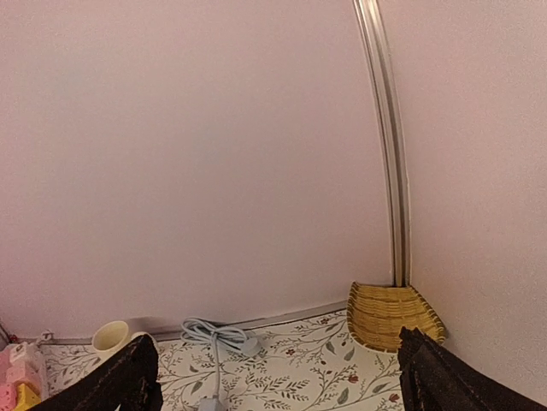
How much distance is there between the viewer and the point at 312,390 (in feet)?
1.276

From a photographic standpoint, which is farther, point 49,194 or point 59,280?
point 59,280

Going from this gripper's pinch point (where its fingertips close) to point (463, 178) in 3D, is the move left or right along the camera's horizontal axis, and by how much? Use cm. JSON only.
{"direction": "right", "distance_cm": 21.9}

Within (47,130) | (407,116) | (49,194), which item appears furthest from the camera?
(49,194)

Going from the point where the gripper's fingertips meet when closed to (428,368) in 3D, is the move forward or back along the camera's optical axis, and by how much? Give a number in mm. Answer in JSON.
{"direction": "back", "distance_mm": 21}

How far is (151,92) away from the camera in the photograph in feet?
1.377

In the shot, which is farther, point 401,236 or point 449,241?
point 401,236

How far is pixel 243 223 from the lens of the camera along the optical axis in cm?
50.9

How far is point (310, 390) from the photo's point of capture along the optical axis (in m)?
0.388

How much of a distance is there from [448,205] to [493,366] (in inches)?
8.73

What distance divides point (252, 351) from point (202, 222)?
243 millimetres

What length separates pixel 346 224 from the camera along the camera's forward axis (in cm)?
51.8

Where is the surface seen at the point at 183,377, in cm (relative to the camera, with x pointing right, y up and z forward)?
(-17.0, -31.9, 45.7)

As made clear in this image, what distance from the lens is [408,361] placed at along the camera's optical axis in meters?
0.088

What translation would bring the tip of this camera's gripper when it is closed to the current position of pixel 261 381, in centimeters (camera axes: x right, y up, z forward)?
(-2.5, -24.3, 33.3)

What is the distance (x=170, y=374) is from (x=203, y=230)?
0.288 m

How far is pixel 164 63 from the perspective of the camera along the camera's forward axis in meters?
0.405

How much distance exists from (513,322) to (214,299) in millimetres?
514

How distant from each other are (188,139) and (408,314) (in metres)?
0.492

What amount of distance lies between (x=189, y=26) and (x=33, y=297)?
0.755 metres

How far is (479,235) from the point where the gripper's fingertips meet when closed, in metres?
0.297

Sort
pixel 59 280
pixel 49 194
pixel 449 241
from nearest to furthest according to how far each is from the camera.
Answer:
pixel 449 241, pixel 49 194, pixel 59 280

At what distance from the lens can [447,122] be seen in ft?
0.971

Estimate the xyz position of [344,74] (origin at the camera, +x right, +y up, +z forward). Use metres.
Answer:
(0.110, 0.204, 0.423)

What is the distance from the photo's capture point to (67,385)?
442 mm

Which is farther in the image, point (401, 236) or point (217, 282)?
point (217, 282)

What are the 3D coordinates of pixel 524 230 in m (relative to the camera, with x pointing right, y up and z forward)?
(0.228, -0.024, 0.199)
